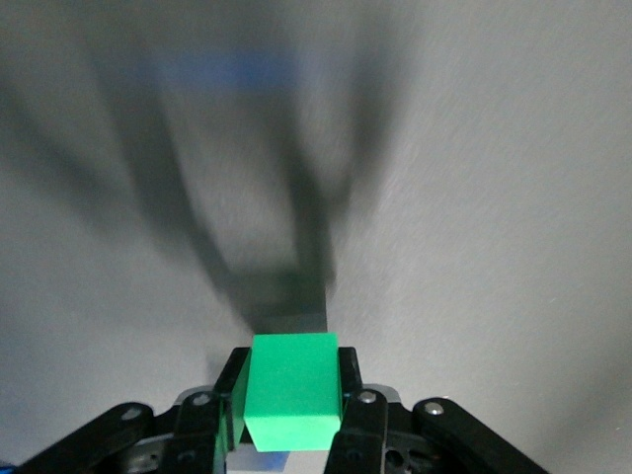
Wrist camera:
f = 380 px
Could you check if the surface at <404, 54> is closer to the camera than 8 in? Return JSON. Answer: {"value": true}
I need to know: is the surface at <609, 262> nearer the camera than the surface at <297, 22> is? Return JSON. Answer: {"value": false}
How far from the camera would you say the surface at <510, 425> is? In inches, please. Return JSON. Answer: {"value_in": 10.1}
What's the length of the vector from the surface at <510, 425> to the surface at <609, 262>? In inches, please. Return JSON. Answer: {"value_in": 5.9}
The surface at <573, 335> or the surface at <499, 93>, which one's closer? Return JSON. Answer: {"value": "surface at <499, 93>"}
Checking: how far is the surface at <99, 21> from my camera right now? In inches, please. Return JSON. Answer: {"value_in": 3.9}
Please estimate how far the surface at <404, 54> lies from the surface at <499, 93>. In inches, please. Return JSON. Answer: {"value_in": 1.3}
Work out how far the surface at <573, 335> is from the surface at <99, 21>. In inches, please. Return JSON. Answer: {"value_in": 9.3}
